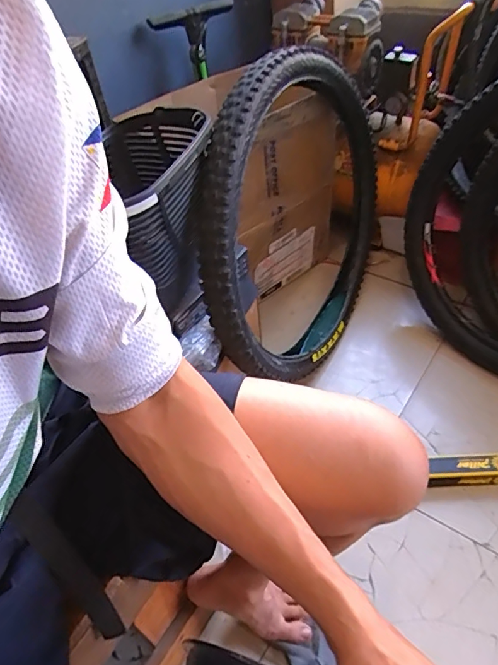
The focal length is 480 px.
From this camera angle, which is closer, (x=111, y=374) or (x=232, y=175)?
(x=111, y=374)

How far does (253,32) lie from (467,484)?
4.428ft

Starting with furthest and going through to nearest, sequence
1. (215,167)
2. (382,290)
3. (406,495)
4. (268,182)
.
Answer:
1. (382,290)
2. (268,182)
3. (215,167)
4. (406,495)

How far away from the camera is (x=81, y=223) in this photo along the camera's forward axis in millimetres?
271

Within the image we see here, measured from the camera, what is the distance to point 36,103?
22.0cm

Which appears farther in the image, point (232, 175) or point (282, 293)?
point (282, 293)

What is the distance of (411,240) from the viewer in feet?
3.978

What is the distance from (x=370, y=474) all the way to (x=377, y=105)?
3.662ft

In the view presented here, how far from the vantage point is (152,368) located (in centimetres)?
34.9

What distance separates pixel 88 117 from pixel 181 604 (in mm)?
711

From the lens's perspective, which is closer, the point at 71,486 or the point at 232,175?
the point at 71,486

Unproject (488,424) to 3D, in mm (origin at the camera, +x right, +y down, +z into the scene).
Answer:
(535, 205, 1064)

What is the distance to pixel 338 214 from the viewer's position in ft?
5.038

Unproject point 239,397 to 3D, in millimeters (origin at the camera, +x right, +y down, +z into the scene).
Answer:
(-9, 61, 453)

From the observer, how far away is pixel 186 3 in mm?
1105

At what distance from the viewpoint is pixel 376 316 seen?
1.273m

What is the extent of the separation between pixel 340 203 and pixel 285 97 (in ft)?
1.478

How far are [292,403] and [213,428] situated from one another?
10.4 centimetres

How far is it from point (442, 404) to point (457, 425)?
58 millimetres

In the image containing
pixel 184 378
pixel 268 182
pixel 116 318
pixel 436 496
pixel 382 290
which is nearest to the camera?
pixel 116 318

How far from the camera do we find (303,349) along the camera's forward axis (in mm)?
1121

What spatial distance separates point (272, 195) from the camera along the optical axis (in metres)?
1.119

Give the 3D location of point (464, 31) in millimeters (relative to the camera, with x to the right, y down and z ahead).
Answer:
(526, -733, 1162)
